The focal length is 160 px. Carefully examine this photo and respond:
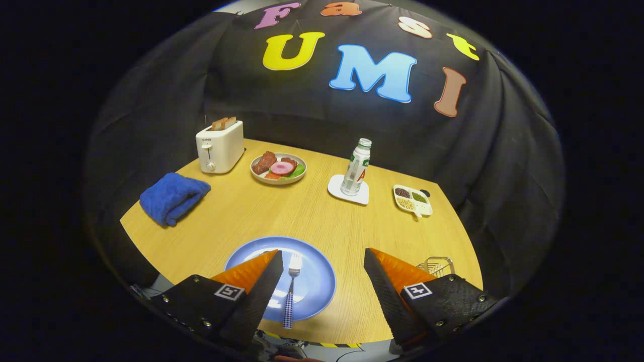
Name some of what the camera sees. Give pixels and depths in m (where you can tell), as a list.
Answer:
- wire cutlery holder [436, 265]
- bottle [356, 167]: 0.469 m
- blue plate [314, 271]: 0.275 m
- small divided dish [413, 199]: 0.551 m
- fork [291, 281]: 0.250 m
- white toaster [219, 147]: 0.438 m

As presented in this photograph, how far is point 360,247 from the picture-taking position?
0.35m

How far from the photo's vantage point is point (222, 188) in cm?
45.4

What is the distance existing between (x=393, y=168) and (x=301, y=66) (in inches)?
27.75

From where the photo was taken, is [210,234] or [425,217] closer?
[210,234]

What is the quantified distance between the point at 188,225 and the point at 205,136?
315 mm

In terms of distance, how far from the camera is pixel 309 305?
205 mm

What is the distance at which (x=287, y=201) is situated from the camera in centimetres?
46.2

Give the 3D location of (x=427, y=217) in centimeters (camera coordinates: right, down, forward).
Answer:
(35.3, 12.1, 48.5)

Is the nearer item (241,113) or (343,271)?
(343,271)

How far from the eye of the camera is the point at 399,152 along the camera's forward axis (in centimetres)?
69.2

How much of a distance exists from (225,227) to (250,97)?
2.351 feet

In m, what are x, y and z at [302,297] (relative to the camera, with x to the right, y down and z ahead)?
(-0.039, 0.218, 0.221)

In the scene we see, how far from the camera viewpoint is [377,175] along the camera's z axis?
0.70 m

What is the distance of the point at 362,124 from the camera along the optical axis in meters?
0.65

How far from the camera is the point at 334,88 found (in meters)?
0.57

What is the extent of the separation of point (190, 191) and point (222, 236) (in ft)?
0.57
